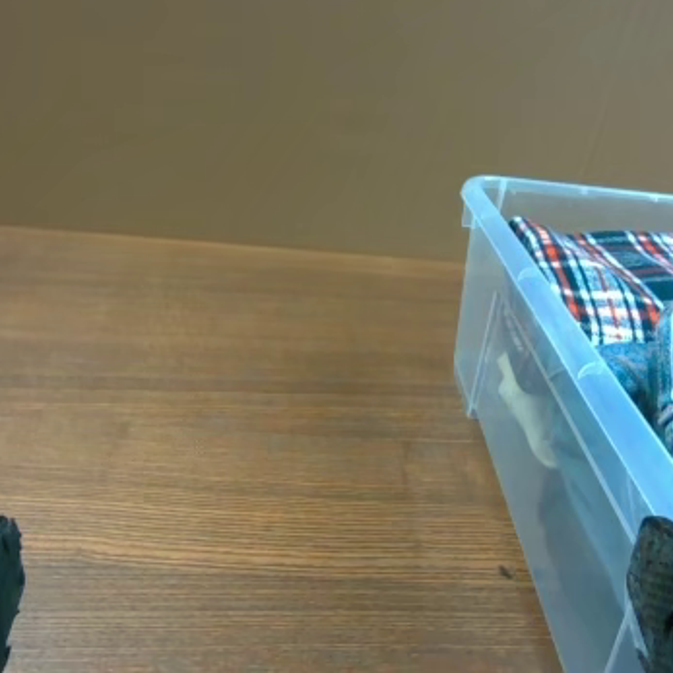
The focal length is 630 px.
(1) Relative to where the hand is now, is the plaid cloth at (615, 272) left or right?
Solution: Right.
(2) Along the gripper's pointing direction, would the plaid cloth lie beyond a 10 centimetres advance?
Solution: Yes.
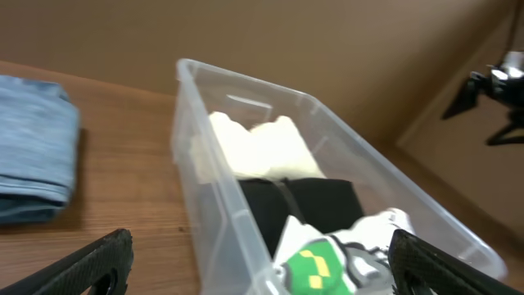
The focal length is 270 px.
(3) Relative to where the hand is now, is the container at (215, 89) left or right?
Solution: Left.
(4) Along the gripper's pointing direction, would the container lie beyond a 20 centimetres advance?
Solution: Yes.
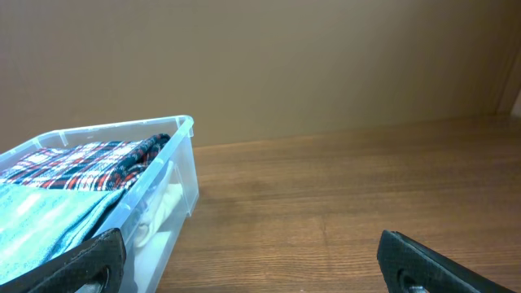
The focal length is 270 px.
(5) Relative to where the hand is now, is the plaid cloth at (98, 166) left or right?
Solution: Left.
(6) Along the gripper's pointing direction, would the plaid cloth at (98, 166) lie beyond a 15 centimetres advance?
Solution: Yes.
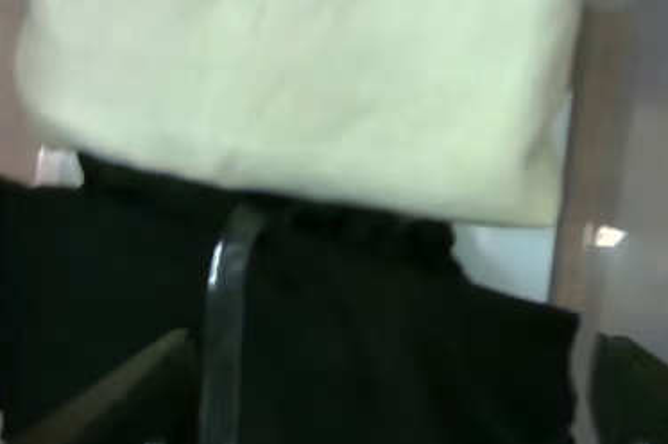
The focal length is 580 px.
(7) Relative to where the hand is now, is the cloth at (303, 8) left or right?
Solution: Left.
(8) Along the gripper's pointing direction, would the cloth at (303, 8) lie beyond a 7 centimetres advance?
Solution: Yes.
